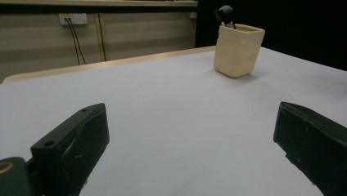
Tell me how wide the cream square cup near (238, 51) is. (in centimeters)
9.6 centimeters

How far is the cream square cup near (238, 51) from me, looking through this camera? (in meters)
0.383 meters

